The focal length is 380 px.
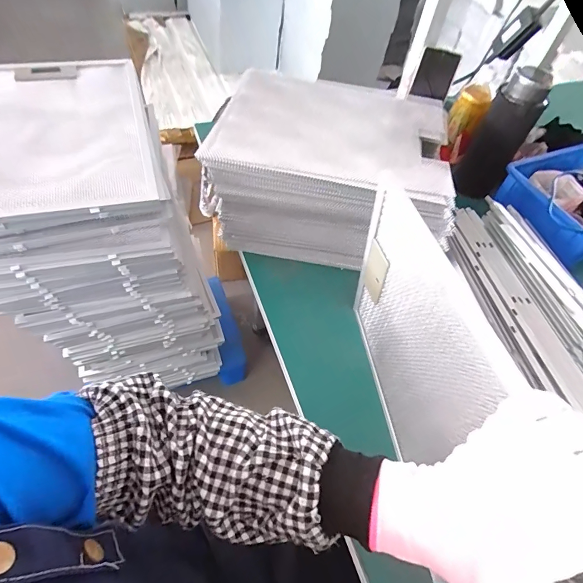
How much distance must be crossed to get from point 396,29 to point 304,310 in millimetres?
1598

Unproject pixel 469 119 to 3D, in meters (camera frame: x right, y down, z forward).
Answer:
(0.342, -0.330, 0.729)

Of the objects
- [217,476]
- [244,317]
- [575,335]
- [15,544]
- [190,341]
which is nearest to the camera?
[15,544]

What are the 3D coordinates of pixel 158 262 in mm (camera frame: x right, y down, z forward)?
(-192, -42, 546)

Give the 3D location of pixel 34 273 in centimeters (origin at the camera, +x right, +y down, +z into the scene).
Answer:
(-33.6, -2.3, 49.5)

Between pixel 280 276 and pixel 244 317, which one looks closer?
pixel 280 276

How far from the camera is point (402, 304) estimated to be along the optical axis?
45.5cm

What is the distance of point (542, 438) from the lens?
222mm

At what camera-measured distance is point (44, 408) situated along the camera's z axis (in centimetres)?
26.4

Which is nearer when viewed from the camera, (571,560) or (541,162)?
(571,560)

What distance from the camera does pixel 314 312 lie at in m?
0.70

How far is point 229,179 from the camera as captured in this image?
543 millimetres

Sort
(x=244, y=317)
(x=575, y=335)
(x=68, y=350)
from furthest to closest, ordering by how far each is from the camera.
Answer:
1. (x=244, y=317)
2. (x=68, y=350)
3. (x=575, y=335)

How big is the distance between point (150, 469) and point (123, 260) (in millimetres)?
324

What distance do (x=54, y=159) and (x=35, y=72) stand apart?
0.17 meters

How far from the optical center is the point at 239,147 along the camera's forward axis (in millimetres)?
609

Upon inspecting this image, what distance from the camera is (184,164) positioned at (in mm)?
2576

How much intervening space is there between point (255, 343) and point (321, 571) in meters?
0.98

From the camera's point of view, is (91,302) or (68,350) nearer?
(91,302)

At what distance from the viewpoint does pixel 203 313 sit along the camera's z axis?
0.77 m

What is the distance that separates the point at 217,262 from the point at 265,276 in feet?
2.91

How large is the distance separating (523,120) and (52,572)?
79.5cm

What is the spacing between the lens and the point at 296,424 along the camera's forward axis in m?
0.30
